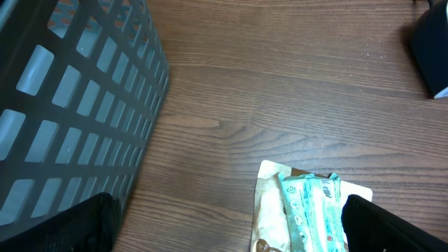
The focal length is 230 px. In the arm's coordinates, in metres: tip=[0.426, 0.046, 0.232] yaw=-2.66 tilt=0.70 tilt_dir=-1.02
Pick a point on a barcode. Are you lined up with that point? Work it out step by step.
Barcode: pixel (327, 185)
Where the gripper would land if it went straight down: (234, 190)
Gap right in the image: about 0.120 m
Gap up in the image: about 0.008 m
Image right, in the arm's axes = (cos(yaw), sin(yaw)) = (cos(-2.66), sin(-2.66)) = (-0.886, -0.463)
Image up, in the arm's axes = (-sin(yaw), cos(yaw)) = (0.463, -0.886)
Move = gap right * image right + gap up * image up = 0.120 * (-0.886, -0.463) + 0.008 * (0.463, -0.886) = (-0.103, -0.063) m
Goal = tip + move = (0.426, 0.046) + (-0.103, -0.063) = (0.323, -0.017) m
Distance to move = sqrt((-0.103)^2 + (-0.063)^2) = 0.121 m
Lined up (within 0.02 m)? 0.121 >= 0.02, so no
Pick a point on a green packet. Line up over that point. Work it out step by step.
Green packet: pixel (310, 192)
Where the gripper would land if it went straight down: (234, 190)
Gap right in the image: about 0.097 m
Gap up in the image: about -0.001 m
Image right, in the arm's axes = (cos(yaw), sin(yaw)) = (cos(-2.66), sin(-2.66)) = (-0.886, -0.463)
Image up, in the arm's axes = (-sin(yaw), cos(yaw)) = (0.463, -0.886)
Move = gap right * image right + gap up * image up = 0.097 * (-0.886, -0.463) + (-0.001) * (0.463, -0.886) = (-0.086, -0.044) m
Goal = tip + move = (0.426, 0.046) + (-0.086, -0.044) = (0.340, 0.002) m
Distance to move = sqrt((-0.086)^2 + (-0.044)^2) = 0.097 m
Lined up to begin with (within 0.02 m)? 0.097 >= 0.02, so no
